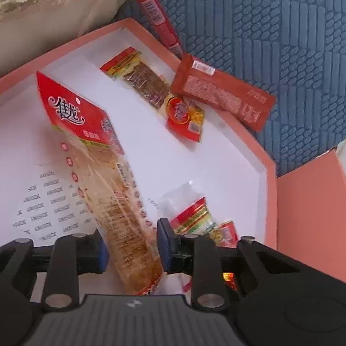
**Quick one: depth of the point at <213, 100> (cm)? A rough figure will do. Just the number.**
34

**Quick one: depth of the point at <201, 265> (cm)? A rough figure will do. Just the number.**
8

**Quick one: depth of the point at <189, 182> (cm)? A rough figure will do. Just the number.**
28

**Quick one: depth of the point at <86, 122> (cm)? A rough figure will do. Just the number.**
17

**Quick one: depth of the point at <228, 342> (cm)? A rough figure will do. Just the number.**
5

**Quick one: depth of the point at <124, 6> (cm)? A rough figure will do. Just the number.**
28

